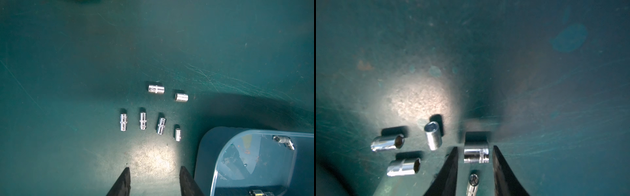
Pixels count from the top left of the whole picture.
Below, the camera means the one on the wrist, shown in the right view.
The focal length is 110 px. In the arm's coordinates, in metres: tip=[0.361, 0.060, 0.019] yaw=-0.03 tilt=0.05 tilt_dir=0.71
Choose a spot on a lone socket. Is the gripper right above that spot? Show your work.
Lone socket: pixel (476, 153)
Spot straight below the gripper: (477, 158)
Offset right in the picture ≈ -0.001 m
Offset up in the picture ≈ 0.007 m
Picture right, in the arm's axes = (cos(yaw), sin(yaw)) = (cos(-0.03), sin(-0.03)) = (1.000, -0.030)
Picture up, in the arm's axes = (-sin(yaw), cos(yaw)) = (0.030, 1.000)
Move = offset right * picture right + offset up * picture up = -0.001 * (1.000, -0.030) + 0.007 * (0.030, 1.000) = (-0.001, 0.007) m
New position = tip + move = (0.361, 0.060) + (-0.001, 0.007) = (0.360, 0.067) m
Length of the move = sqrt((-0.001)^2 + 0.007^2) = 0.007 m
Lined up (within 0.02 m)? 0.007 < 0.02, so yes
